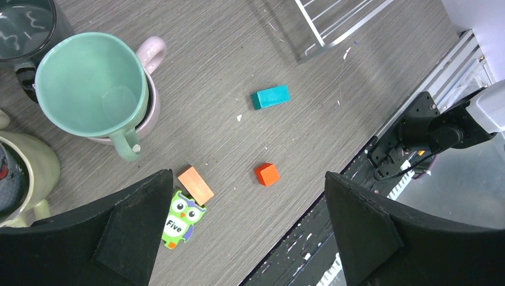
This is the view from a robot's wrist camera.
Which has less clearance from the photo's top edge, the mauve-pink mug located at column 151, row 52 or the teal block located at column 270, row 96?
the mauve-pink mug
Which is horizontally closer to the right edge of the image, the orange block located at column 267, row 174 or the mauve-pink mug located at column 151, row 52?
the orange block
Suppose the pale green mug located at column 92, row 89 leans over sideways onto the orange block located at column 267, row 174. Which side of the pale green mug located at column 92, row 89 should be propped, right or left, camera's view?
right
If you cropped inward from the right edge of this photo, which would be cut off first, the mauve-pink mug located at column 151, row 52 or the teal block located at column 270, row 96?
the teal block
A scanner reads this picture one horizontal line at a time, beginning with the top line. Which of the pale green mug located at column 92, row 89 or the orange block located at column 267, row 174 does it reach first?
the pale green mug
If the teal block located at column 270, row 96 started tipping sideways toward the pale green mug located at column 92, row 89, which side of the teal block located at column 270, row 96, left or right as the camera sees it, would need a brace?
left
